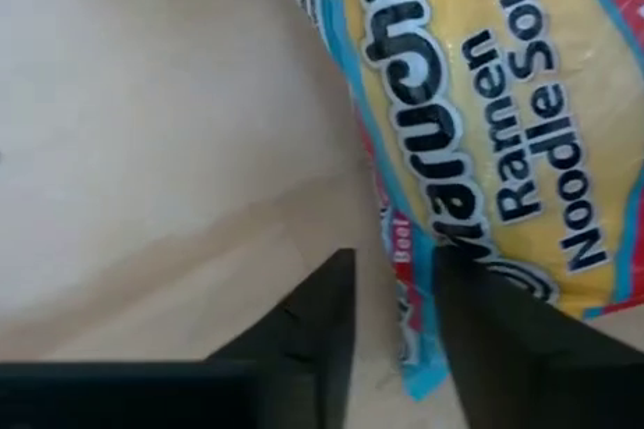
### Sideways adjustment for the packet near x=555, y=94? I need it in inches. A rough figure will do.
Just about 1 in right.

